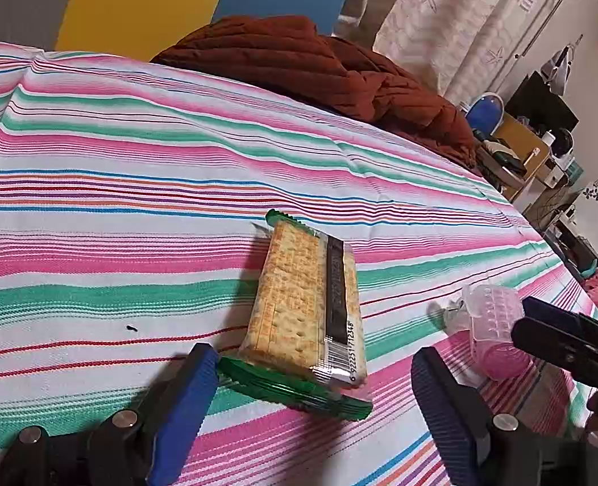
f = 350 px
What distance is the spot at pixel x=577, y=325 from the camera at? 18.9 cm
Figure out the depth difference between the spot at pixel x=351, y=225 and the closer spot at pixel x=142, y=412 17.7 cm
Work out how far the spot at pixel x=55, y=332 is from the camera's viewpoint. 9.5 cm
What's the distance from my viewpoint to the spot at pixel x=435, y=332? 19.9 cm
What distance separates the spot at pixel x=437, y=151 from the camera? 64.3 cm
Would the spot at pixel x=537, y=246 be more than 90 cm from the camera in this shot? Nope
How far do you reckon the spot at pixel x=577, y=325 is from the spot at pixel x=437, y=151? 52.1 cm
